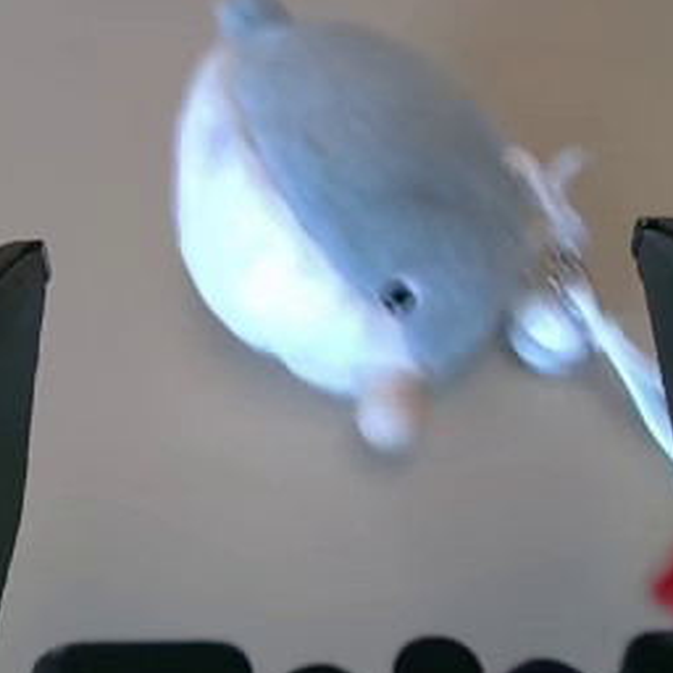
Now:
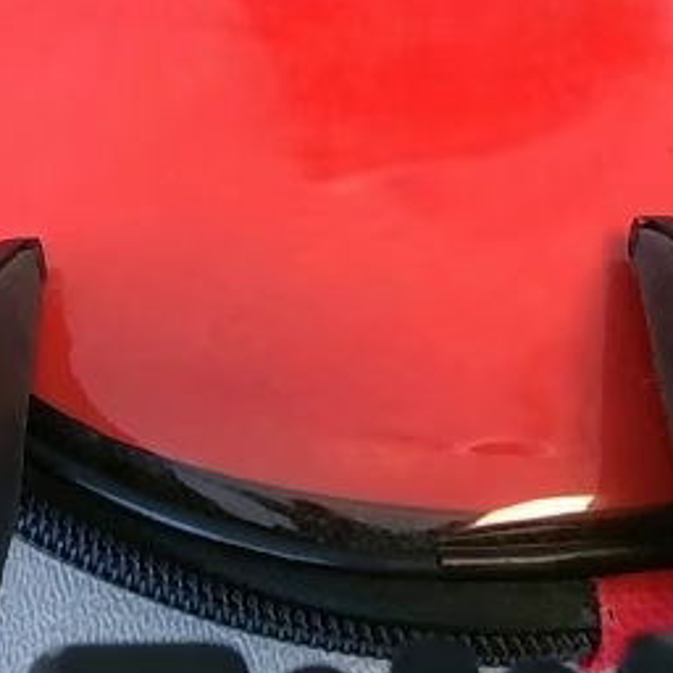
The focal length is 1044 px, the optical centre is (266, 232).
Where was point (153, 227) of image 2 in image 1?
out of view
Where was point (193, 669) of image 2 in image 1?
on the gripper
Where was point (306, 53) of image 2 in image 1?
out of view
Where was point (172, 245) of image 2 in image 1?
out of view
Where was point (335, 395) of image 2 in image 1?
out of view
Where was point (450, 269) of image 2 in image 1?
out of view
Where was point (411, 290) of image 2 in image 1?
out of view
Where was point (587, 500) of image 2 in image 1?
out of view
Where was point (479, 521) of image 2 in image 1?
out of view
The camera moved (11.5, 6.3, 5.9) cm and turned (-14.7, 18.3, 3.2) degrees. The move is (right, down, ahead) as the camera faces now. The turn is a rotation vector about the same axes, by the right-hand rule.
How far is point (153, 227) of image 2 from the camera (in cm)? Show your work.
Match in image 1: out of view, so can't triangulate
Estimated depth ≈ 13.2 cm
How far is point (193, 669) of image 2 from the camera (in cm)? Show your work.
Match in image 1: it moves with the camera, so can't triangulate
Estimated depth ≈ 6.4 cm
